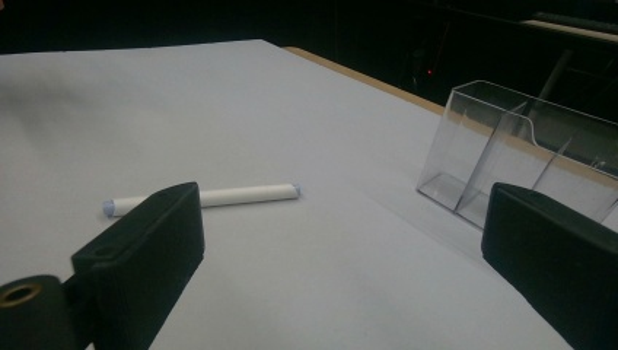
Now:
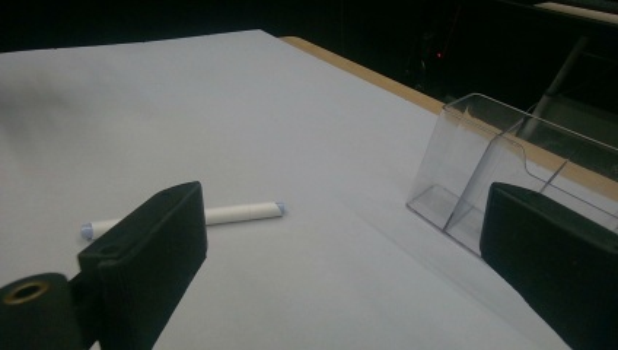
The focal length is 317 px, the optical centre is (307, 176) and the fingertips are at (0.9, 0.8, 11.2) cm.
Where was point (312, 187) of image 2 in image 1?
[325, 173]
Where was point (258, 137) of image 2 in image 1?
[269, 130]
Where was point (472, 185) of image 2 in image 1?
[477, 173]
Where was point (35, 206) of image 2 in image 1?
[54, 186]
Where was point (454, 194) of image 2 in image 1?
[460, 181]
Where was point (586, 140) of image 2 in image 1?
[587, 120]
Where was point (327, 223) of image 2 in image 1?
[342, 205]
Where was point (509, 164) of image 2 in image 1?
[510, 157]
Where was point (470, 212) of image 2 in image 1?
[477, 196]
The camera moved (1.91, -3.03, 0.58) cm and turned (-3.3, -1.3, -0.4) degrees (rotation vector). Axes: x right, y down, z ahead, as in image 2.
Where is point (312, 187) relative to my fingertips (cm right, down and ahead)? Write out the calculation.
Match in image 1: (325, 173)
Lens distortion: small
With the camera's turn undone = (325, 173) rotated by (3.3, 1.3, 0.4) degrees = (332, 155)
Parallax in y = 155 - 187 = -32 px
Pixels from centre = 155 - 176 = -21 px
Depth = (focal length * move down - pixels from centre * move ahead) / parallax = (317 * (-3.03) - (-21) * 0.58) / (-32) = (-960.51 - (-12.18)) / (-32) = -948.33 / (-32) = 29.6 cm
Right of the camera = (x - centre x) * depth / focal length = (312 - 307) * 29.6 / 317 = 0.5 cm
Down from the camera = (y - centre y) * depth / focal length = (187 - 176) * 29.6 / 317 = 1.0 cm
From the fingertips = (right, down, depth) - fingertips = (0.5, 1.0, 29.6) - (0.9, 0.8, 11.2) = (-0.4, 0.2, 18.4) cm
Between the fingers? no
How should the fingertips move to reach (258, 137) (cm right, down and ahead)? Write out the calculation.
Match in image 1: (269, 130)
Lens distortion: small
With the camera's turn undone = (269, 130) rotated by (3.3, 1.3, 0.4) degrees = (276, 111)
Parallax in y = 111 - 137 = -26 px
Pixels from centre = 111 - 176 = -65 px
Depth = (focal length * move down - pixels from centre * move ahead) / parallax = (317 * (-3.03) - (-65) * 0.58) / (-26) = (-960.51 - (-37.7)) / (-26) = -922.81 / (-26) = 35.5 cm
Right of the camera = (x - centre x) * depth / focal length = (258 - 307) * 35.5 / 317 = -5.5 cm
Down from the camera = (y - centre y) * depth / focal length = (137 - 176) * 35.5 / 317 = -4.4 cm
From the fingertips = (right, down, depth) - fingertips = (-5.5, -4.4, 35.5) - (0.9, 0.8, 11.2) = (-6.4, -5.2, 24.3) cm
Between the fingers? no
